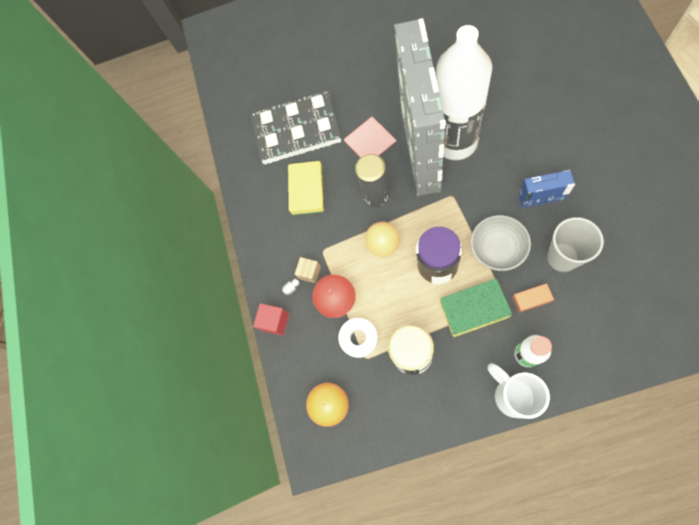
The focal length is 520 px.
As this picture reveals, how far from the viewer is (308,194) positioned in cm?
104.0

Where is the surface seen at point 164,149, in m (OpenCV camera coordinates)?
(-0.592, -0.362, 1.659)

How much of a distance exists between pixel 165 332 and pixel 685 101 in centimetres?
122.1

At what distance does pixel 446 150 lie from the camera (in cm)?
102.0

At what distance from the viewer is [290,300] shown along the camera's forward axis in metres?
1.013

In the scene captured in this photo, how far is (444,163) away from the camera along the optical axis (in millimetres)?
1048

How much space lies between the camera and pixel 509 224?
0.975m

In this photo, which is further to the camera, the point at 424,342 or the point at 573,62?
the point at 573,62

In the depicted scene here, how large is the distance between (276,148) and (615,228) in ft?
2.245

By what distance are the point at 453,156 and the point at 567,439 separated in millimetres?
1099

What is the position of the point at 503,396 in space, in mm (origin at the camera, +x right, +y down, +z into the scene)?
(241, 210, 810)

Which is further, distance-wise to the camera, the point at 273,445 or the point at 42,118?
the point at 273,445

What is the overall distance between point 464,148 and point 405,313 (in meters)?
0.339

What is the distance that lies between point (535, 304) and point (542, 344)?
128 mm

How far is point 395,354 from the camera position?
84.6 cm

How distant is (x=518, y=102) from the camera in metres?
1.061

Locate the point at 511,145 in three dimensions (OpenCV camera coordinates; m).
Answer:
(0.324, -0.234, 1.038)

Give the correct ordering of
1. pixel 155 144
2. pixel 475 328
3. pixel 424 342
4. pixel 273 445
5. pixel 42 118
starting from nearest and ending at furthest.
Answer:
pixel 424 342
pixel 475 328
pixel 42 118
pixel 155 144
pixel 273 445

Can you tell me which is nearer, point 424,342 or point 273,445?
point 424,342

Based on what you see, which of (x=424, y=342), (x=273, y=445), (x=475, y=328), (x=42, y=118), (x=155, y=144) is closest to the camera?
(x=424, y=342)

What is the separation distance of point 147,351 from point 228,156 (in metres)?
0.458

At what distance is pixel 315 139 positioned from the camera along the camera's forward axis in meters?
1.084

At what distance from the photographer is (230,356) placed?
5.388 feet
